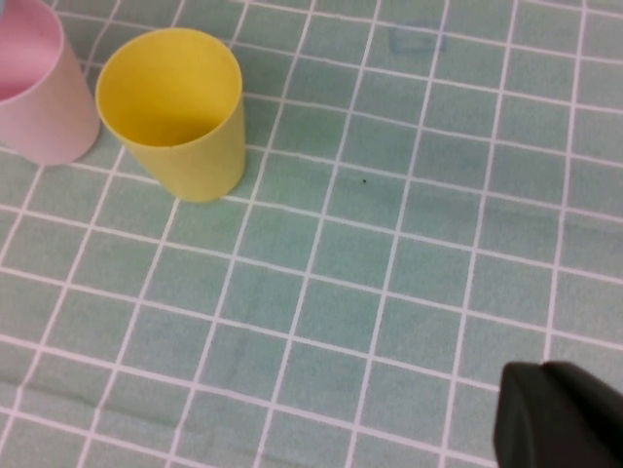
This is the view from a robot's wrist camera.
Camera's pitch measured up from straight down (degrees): 22
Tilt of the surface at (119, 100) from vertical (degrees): 11
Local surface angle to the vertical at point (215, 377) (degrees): 90
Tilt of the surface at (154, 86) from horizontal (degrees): 83
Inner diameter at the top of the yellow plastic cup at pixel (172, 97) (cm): 7.2
